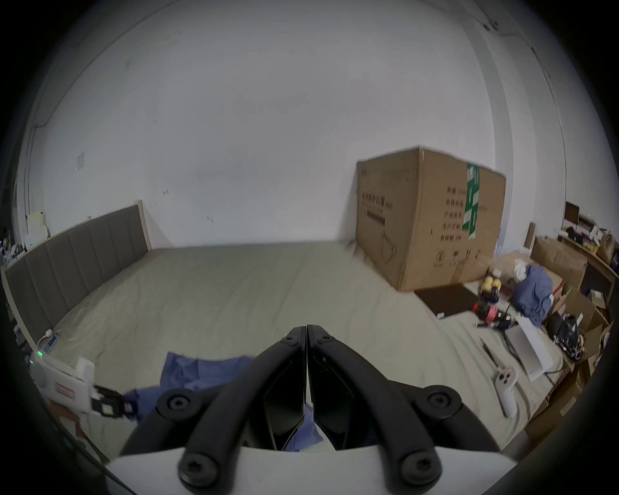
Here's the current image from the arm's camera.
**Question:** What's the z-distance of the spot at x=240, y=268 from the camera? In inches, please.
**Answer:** About 30.5 inches

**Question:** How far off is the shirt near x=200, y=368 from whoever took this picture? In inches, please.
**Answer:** About 11.9 inches

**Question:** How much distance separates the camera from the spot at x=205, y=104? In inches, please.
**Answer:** About 30.5 inches

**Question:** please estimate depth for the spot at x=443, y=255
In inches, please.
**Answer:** About 21.3 inches

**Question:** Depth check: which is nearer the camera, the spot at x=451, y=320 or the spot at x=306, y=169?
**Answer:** The spot at x=451, y=320

